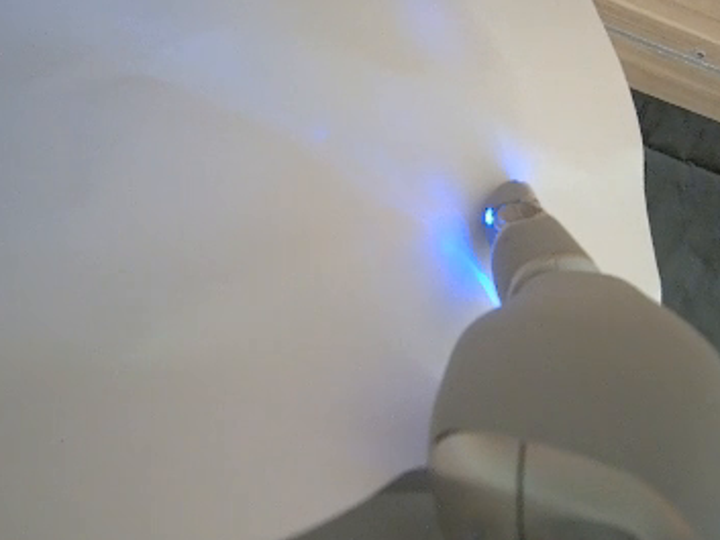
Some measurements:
Please compute the straight-line distance between the spot at pixel (710, 64) and the spot at pixel (696, 96). Measure in cm. Answer: 18.3 cm
farther from camera: the spot at pixel (710, 64) or the spot at pixel (696, 96)? Answer: the spot at pixel (696, 96)
Between the spot at pixel (635, 21) and the spot at pixel (614, 29), what's the distance? Measure in cm. Answer: 4.4 cm
Could you estimate how far the spot at pixel (670, 245) is from the camera? Measure in cm. Answer: 78.3 cm
How far is it from the spot at pixel (665, 223) over to the spot at pixel (706, 170)? Measure in cm. Answer: 10.5 cm
I need to know which of the spot at pixel (706, 170) and the spot at pixel (614, 29) is farther from the camera. Answer: the spot at pixel (706, 170)
